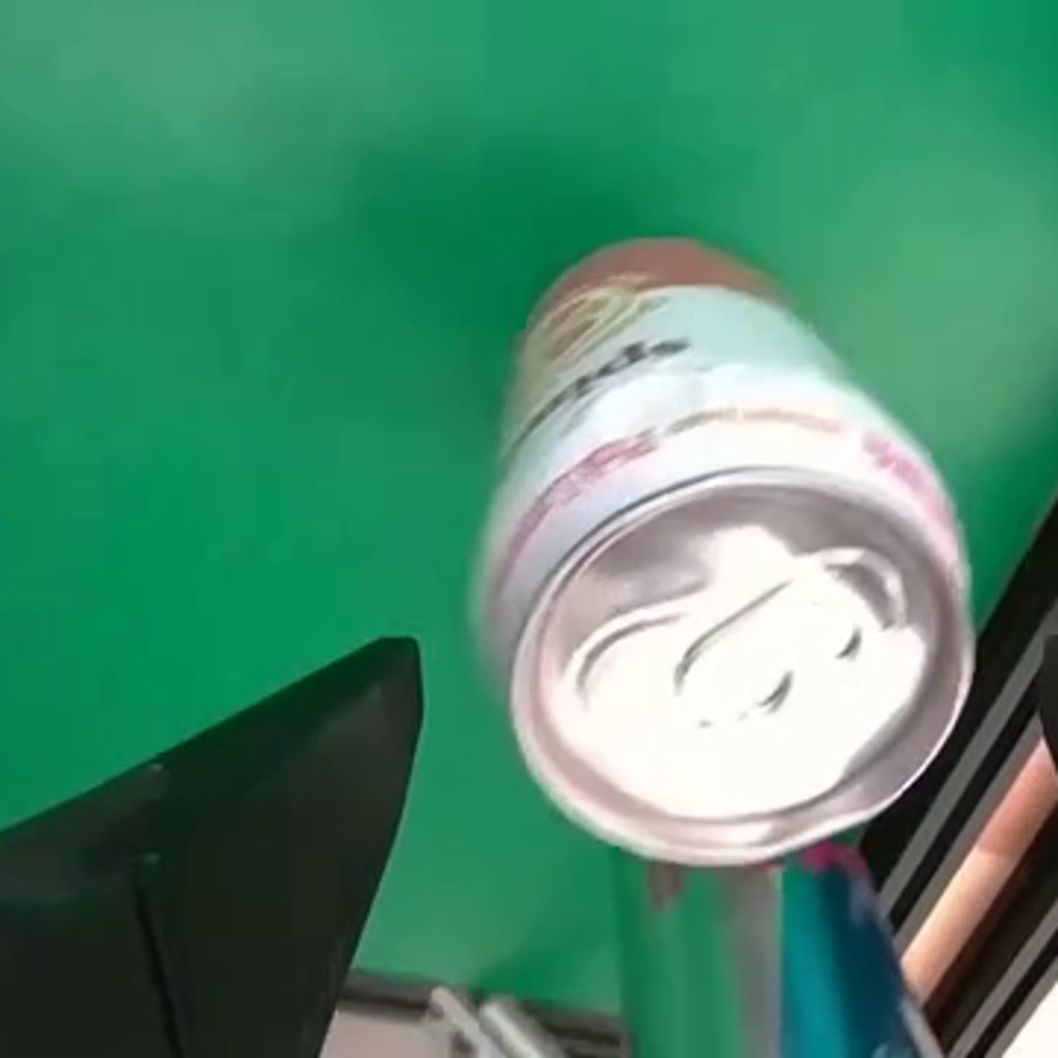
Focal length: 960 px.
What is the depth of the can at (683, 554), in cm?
12.2
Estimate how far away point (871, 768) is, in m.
0.13
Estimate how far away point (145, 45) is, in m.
0.19
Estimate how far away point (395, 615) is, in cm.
24.9
